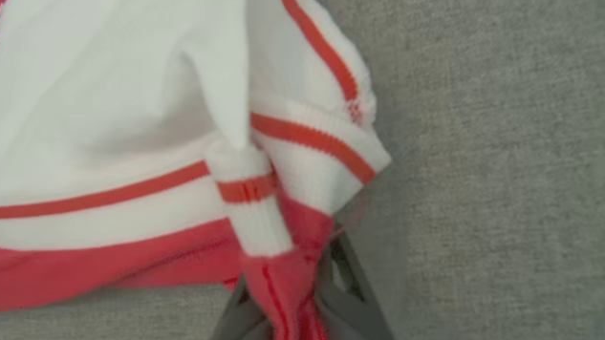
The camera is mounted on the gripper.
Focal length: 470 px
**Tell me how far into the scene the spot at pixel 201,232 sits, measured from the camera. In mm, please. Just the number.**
115

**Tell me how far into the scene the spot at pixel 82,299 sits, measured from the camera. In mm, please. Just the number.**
144

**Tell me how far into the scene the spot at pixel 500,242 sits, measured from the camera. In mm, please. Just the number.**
105

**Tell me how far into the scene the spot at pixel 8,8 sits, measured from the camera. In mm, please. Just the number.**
159

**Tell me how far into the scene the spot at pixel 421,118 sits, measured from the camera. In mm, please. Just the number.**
117

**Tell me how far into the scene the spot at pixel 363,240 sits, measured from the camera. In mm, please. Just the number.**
116

